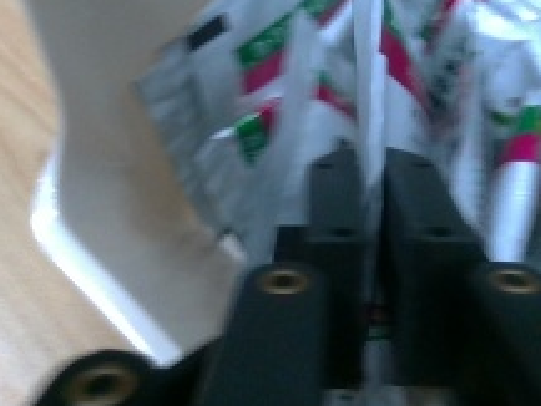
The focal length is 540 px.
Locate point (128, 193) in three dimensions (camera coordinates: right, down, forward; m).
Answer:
(-0.033, -0.003, 0.130)

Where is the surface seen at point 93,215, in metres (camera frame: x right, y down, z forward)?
(-0.038, 0.003, 0.122)

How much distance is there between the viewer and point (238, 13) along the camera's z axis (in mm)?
109

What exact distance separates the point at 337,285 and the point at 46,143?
0.471 feet

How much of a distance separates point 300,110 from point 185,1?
0.107ft

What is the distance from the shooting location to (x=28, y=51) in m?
0.20

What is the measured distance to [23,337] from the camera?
0.530 ft

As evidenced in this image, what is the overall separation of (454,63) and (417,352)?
76 millimetres

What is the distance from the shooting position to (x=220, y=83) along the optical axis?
11.5 cm

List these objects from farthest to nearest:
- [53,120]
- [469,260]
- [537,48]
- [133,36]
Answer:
[53,120] → [537,48] → [133,36] → [469,260]

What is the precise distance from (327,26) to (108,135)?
0.168 ft

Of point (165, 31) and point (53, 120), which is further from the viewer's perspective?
point (53, 120)

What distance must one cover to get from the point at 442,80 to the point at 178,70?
0.198 ft

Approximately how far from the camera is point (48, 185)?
0.386 feet

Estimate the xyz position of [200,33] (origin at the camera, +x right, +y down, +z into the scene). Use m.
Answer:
(-0.013, -0.033, 0.106)

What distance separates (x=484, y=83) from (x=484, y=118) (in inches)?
0.41

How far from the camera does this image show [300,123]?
0.10m

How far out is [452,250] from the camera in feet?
0.24

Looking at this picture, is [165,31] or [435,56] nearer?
[165,31]

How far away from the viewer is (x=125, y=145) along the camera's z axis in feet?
0.40

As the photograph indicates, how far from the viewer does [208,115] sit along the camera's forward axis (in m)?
0.12

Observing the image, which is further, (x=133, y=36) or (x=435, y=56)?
(x=435, y=56)

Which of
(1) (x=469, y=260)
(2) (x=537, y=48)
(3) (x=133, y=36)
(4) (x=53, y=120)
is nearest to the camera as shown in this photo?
(1) (x=469, y=260)
